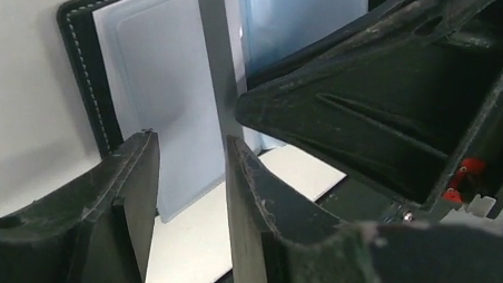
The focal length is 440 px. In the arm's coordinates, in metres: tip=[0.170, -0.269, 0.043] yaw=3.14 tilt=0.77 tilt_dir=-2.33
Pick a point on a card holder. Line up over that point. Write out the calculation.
Card holder: pixel (163, 46)
Going straight down, the gripper lands at: (153, 112)
Error right in the image ~ 0.006 m
Error up in the image ~ 0.026 m
Image right, in the arm's axes = (cos(yaw), sin(yaw)) = (cos(3.14), sin(3.14)) = (-1.000, 0.002)
Image up, in the arm's axes = (-sin(yaw), cos(yaw)) = (-0.002, -1.000)
Move = error right * image right + error up * image up = 0.006 * (-1.000, 0.002) + 0.026 * (-0.002, -1.000) = (-0.006, -0.026) m
Goal = tip + move = (0.170, -0.269) + (-0.006, -0.026) = (0.164, -0.295) m
Distance to move = sqrt((-0.006)**2 + (-0.026)**2) = 0.027 m
Lined up already (within 0.02 m)? 0.027 >= 0.02, so no
